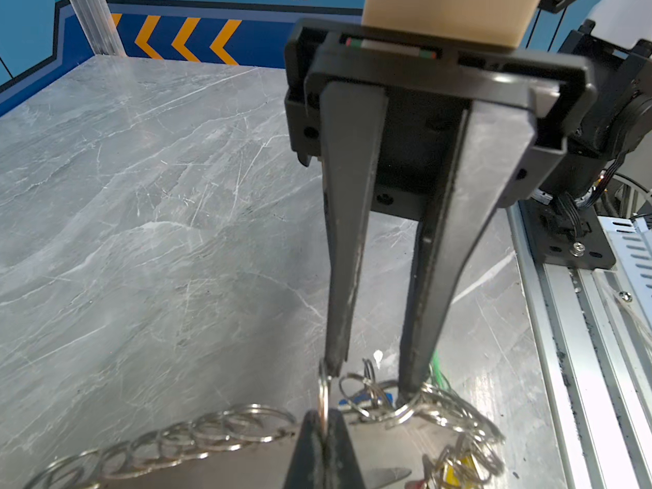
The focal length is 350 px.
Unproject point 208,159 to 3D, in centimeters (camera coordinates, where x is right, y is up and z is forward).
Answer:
(-14.8, 10.0, 43.3)

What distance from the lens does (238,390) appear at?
0.843 ft

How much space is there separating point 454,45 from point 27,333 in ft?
1.180

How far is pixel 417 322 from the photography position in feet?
0.312

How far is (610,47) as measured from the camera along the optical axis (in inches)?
10.45

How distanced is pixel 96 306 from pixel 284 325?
0.540ft

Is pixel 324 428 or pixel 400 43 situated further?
pixel 400 43

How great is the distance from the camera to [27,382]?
0.859ft

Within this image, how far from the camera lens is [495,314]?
0.295 meters

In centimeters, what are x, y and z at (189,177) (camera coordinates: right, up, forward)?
(-16.3, 7.5, 41.2)

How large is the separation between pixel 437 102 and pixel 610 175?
0.336 metres

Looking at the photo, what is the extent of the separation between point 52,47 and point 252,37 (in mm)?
355

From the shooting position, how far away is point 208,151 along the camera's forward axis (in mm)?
444

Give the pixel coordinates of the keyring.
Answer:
(184, 437)

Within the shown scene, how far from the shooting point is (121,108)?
515 millimetres

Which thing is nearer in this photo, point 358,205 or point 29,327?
point 358,205

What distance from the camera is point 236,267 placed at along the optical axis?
1.074ft

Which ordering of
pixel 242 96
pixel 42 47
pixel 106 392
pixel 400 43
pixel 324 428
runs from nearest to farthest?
1. pixel 324 428
2. pixel 400 43
3. pixel 106 392
4. pixel 242 96
5. pixel 42 47
